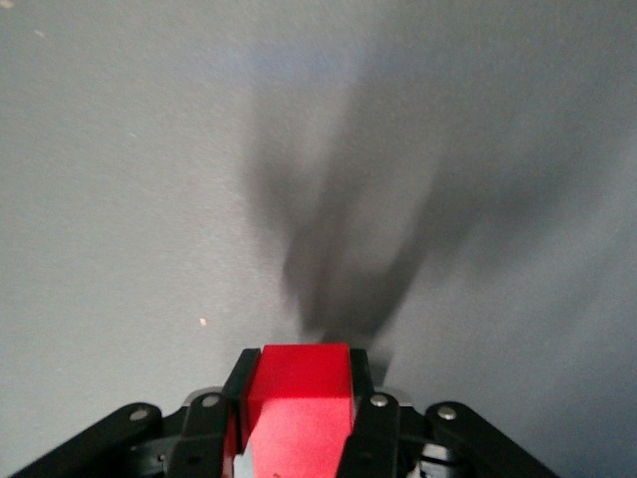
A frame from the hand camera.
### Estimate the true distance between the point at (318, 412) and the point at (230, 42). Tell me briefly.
12.7 centimeters or so.

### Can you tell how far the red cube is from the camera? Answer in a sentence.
That's 12.5 centimeters.

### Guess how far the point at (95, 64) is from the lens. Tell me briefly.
13.5 centimeters or so.

